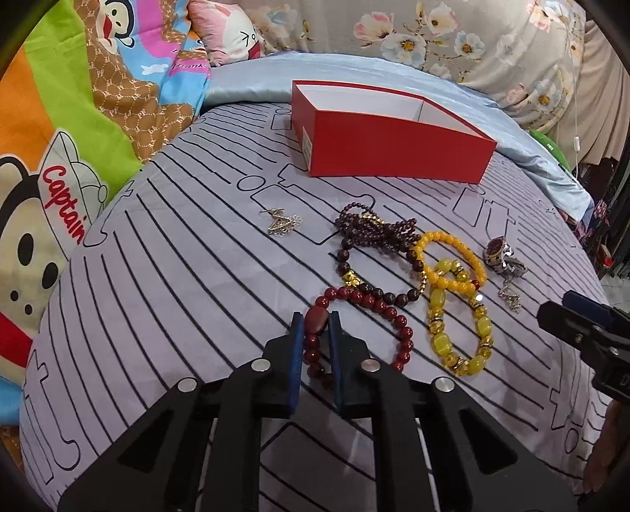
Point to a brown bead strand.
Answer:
[375,232]

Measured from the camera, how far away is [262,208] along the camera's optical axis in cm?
18.5

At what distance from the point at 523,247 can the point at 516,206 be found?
9.2 cm

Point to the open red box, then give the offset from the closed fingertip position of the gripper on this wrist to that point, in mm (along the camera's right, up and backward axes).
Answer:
(394, 153), offset (76, 134, -79)

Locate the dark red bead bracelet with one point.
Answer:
(364, 301)

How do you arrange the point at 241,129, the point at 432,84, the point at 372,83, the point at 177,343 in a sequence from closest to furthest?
1. the point at 177,343
2. the point at 241,129
3. the point at 372,83
4. the point at 432,84

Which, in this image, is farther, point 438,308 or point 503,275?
point 503,275

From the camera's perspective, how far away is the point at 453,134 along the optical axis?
19.5cm

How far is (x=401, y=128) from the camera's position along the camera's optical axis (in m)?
0.188

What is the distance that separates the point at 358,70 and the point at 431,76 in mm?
490

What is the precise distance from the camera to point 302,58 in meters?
0.735

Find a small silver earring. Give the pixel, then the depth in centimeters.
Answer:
[281,225], 17.5 centimeters

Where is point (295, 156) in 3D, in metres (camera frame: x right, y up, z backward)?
(-0.021, 0.106, -0.244)

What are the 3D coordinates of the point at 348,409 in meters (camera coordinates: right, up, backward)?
(0.010, -0.046, -0.062)

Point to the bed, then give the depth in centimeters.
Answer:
[177, 276], 13.9 centimeters

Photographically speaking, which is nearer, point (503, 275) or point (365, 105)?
point (503, 275)

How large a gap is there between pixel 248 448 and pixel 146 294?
127 mm

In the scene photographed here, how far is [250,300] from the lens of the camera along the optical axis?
0.445 feet

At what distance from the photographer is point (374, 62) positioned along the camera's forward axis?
2.659 feet

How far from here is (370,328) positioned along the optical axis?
131mm

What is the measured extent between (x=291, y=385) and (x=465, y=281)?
14.7 cm

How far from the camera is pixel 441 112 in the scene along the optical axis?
294 mm
